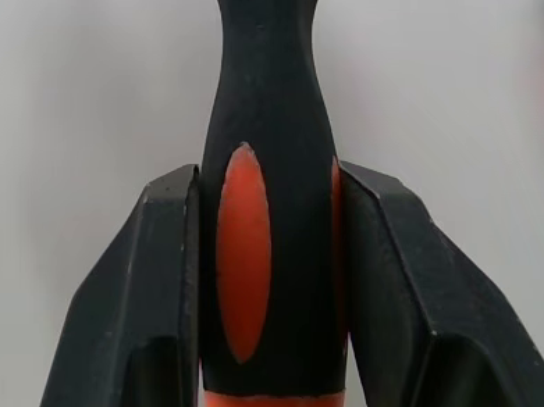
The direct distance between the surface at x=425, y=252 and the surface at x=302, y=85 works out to 3.5cm.
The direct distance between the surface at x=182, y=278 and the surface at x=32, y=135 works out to 7.6cm.
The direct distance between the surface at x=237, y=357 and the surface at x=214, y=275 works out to 1.2cm.
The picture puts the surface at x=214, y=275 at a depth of 8.5cm.
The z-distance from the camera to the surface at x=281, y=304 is 8.3cm.
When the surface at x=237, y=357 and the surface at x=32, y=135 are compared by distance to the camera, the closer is the surface at x=237, y=357.
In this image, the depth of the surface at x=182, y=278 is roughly 6.7cm.
